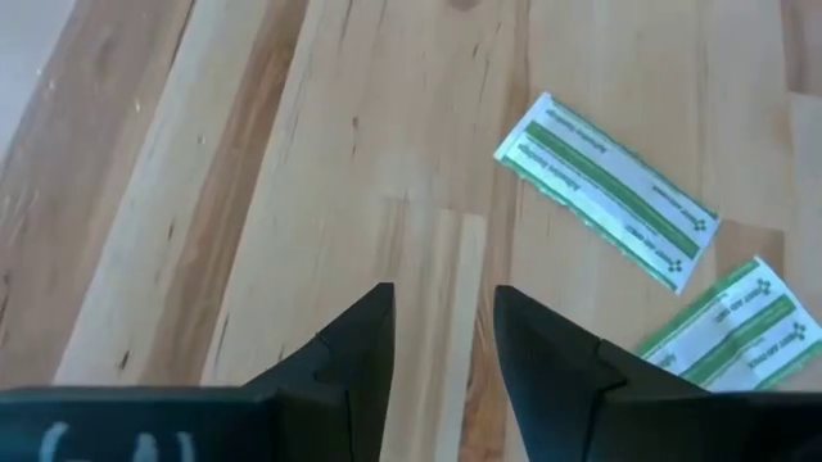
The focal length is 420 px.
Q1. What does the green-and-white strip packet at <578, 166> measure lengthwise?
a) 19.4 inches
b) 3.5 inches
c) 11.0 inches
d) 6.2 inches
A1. b

